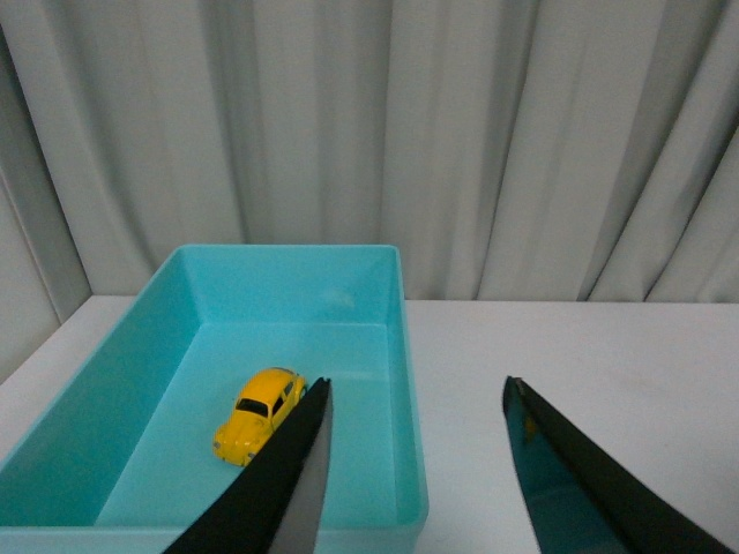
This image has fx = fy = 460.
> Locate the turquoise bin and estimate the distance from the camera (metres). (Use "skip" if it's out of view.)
(x=401, y=345), 0.38 metres
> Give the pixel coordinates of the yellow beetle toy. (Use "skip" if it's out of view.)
(x=258, y=413)
